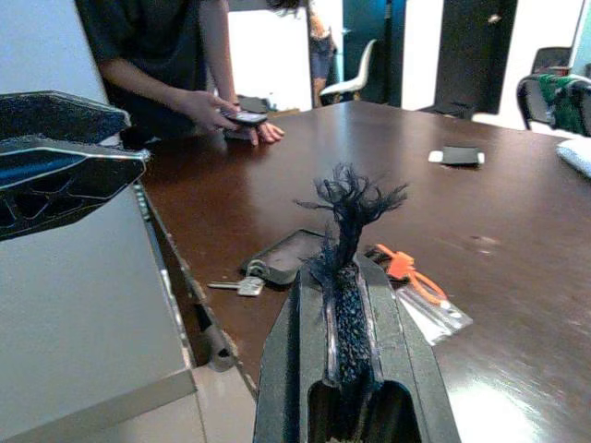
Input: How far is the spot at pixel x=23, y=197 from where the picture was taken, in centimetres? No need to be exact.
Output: 12 centimetres
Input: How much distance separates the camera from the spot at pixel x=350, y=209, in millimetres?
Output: 97 millimetres
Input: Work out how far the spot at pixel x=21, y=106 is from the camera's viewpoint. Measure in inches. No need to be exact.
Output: 6 inches
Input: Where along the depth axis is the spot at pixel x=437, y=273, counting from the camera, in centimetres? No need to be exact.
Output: 35 centimetres
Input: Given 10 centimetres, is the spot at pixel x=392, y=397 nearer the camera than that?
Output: Yes
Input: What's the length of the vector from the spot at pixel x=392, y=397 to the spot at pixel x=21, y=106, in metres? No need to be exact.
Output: 0.17 metres
